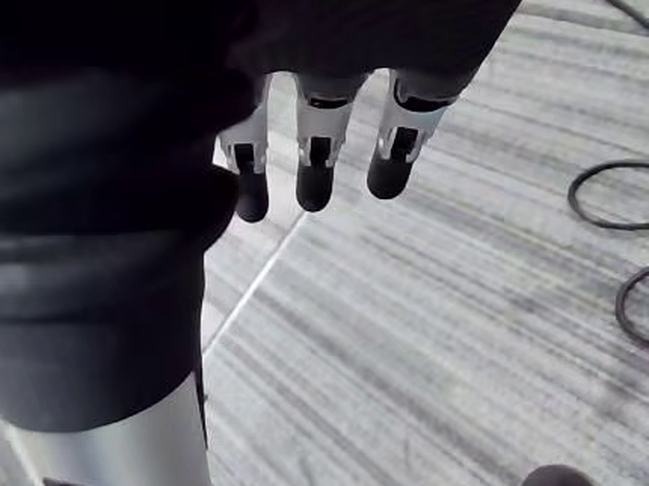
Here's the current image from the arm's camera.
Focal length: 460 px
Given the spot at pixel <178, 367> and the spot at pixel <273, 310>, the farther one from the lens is the spot at pixel <273, 310>.
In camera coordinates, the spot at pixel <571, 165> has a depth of 46.3cm.
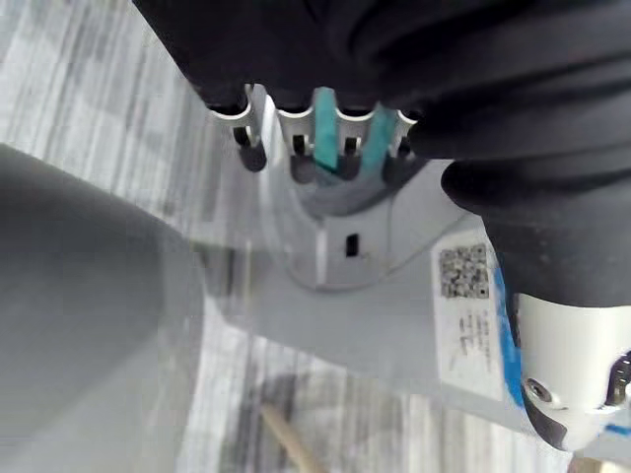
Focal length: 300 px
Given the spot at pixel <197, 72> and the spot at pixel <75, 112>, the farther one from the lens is the spot at pixel <75, 112>.
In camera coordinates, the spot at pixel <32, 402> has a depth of 9.5cm.
